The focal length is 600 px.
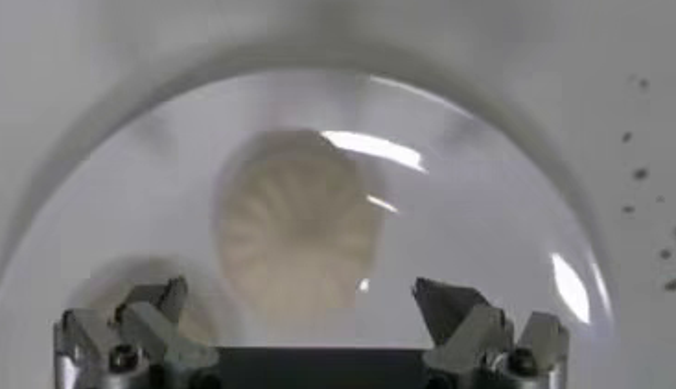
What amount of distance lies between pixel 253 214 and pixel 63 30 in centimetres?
13.4

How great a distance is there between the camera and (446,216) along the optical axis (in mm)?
321

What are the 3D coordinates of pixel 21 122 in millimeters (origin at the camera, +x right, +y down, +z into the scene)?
(-159, -36, 285)

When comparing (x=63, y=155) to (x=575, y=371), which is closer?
(x=63, y=155)

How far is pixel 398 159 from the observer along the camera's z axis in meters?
0.310

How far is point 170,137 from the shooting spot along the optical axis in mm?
281

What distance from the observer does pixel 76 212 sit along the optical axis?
27.6 cm

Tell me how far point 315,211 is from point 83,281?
0.394ft

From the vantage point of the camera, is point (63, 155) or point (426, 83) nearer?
point (63, 155)

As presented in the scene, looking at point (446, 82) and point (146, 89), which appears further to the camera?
point (446, 82)

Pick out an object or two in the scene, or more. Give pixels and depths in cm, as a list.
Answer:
- pleated bun (299, 222): 31.0 cm

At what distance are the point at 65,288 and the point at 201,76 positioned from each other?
124 mm

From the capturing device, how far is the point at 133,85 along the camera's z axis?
294mm

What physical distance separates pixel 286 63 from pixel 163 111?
7.0 centimetres

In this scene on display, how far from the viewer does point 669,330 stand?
0.356 meters

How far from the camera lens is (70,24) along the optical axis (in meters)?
0.286

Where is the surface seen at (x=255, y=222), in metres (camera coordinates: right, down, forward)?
(-0.043, 0.014, 0.306)

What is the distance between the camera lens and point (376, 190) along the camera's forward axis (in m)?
0.314
